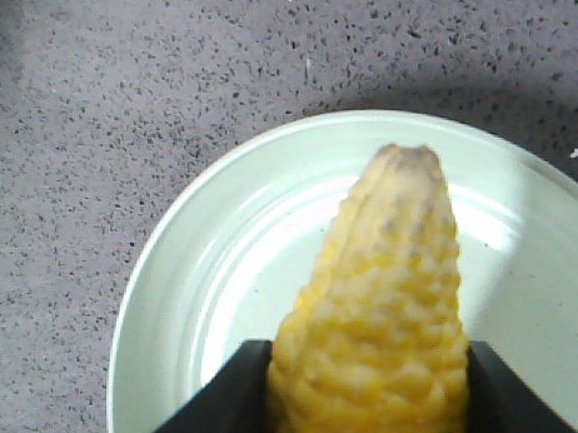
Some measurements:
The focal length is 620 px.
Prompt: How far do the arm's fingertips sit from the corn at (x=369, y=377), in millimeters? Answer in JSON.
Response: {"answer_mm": 21}

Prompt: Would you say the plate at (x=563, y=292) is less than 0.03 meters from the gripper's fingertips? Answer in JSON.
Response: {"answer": false}

